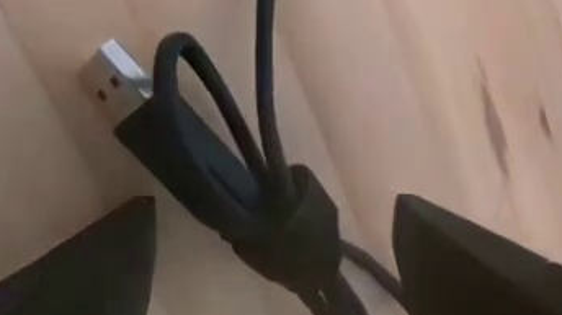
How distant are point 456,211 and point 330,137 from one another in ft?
0.155

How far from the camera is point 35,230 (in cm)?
9.8

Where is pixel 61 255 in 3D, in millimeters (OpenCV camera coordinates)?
(-31, 14, 74)

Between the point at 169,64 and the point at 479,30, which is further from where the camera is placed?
the point at 479,30

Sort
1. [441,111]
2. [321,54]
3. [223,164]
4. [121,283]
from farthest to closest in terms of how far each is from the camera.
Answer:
1. [441,111]
2. [321,54]
3. [223,164]
4. [121,283]

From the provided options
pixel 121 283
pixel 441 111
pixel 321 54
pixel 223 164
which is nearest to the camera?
pixel 121 283

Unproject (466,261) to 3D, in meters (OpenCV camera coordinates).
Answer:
(0.028, 0.016, 0.084)

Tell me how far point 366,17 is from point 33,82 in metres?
0.077

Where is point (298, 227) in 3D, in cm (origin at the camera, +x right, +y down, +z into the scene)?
(0.3, 1.4, 10.8)

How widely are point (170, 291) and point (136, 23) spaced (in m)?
0.056

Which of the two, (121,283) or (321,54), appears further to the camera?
(321,54)

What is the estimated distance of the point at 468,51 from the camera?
146 millimetres

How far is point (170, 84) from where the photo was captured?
0.092 metres

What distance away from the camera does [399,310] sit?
14.7cm

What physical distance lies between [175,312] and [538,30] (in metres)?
0.127

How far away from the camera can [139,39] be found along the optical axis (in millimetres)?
102

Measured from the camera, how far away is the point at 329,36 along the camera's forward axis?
12.4 cm

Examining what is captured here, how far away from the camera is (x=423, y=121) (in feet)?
0.464

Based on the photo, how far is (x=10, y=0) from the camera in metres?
0.090

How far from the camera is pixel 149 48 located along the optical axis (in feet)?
0.340

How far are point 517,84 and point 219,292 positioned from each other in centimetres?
10.3

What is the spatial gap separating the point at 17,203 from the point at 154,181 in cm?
2.7
